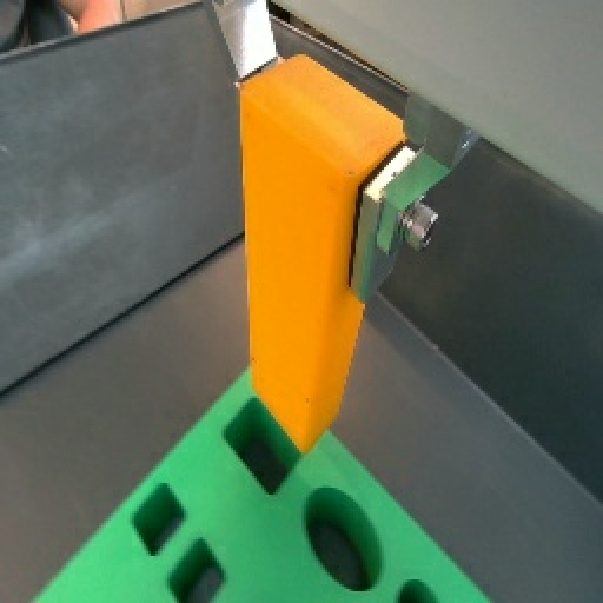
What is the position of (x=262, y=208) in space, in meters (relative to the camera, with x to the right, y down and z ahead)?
(-0.012, -0.026, 0.139)

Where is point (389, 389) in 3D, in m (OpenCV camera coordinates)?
(0.089, 0.063, 0.346)

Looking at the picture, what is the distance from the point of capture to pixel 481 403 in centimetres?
34.1

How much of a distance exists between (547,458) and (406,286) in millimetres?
168

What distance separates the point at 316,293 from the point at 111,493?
0.798 ft

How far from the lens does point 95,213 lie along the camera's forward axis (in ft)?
1.222

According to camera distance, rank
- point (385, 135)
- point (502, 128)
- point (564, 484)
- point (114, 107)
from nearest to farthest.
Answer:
point (502, 128)
point (385, 135)
point (564, 484)
point (114, 107)

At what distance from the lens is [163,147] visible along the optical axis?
0.410 m

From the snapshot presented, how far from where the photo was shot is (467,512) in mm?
290

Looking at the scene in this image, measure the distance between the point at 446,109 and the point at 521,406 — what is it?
1.050 feet

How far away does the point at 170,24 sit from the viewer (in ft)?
1.376

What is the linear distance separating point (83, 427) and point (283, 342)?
23.7 centimetres

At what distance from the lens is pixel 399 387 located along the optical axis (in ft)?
1.141

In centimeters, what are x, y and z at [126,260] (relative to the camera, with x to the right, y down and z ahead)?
(-17.7, -3.2, 38.4)

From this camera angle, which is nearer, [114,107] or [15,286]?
[15,286]

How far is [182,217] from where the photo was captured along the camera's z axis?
1.366 feet

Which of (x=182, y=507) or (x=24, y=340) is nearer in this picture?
(x=182, y=507)

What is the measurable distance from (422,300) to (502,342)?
0.257 feet

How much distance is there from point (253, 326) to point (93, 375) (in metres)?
0.232

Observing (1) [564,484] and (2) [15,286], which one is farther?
(2) [15,286]

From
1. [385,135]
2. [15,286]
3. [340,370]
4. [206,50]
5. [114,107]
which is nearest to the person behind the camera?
[385,135]

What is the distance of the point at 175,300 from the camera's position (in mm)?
394

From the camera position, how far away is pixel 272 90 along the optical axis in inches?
4.79
